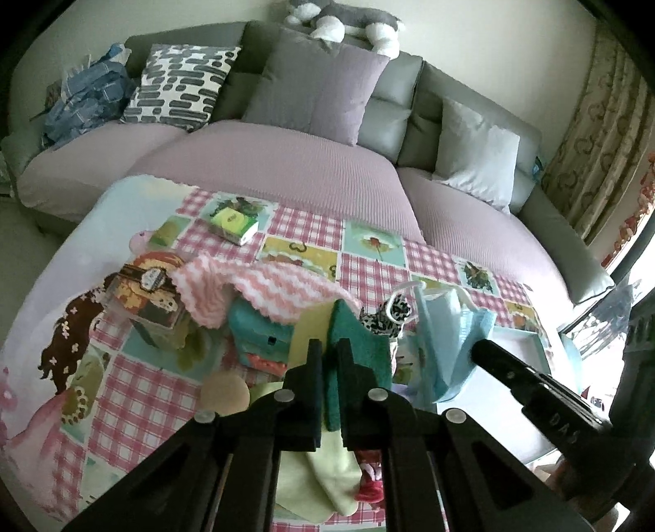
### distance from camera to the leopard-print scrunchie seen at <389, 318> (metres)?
0.255 m

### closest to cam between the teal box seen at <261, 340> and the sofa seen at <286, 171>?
the teal box

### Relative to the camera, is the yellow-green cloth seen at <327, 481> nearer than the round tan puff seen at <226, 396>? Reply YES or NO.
YES

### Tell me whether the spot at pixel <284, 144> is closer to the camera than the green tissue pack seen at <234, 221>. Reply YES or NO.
NO

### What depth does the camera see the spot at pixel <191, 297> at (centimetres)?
21.0 cm

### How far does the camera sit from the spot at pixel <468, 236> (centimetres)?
61.2 cm

